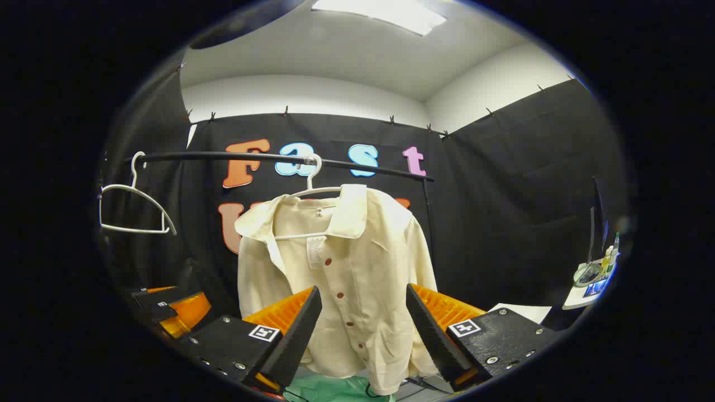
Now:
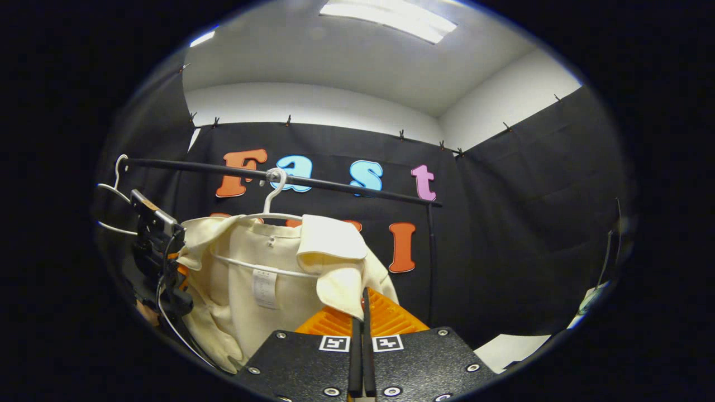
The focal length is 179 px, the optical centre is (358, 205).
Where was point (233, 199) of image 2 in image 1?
[240, 188]
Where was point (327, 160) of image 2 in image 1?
[326, 145]
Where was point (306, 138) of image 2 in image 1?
[305, 127]
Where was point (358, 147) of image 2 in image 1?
[353, 133]
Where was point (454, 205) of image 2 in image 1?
[443, 182]
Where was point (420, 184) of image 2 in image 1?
[411, 164]
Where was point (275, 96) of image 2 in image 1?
[265, 88]
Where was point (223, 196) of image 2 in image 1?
[230, 186]
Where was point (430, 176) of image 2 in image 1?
[420, 156]
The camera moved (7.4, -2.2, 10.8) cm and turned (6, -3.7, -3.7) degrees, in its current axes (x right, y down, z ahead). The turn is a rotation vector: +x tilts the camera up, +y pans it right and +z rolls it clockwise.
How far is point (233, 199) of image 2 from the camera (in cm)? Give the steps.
Match in image 1: (240, 188)
Lens distortion: too large to triangulate
Depth by eye ≈ 77.8 cm
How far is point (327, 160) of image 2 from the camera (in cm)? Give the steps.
Match in image 1: (326, 145)
Lens distortion: too large to triangulate
Depth by eye ≈ 97.7 cm
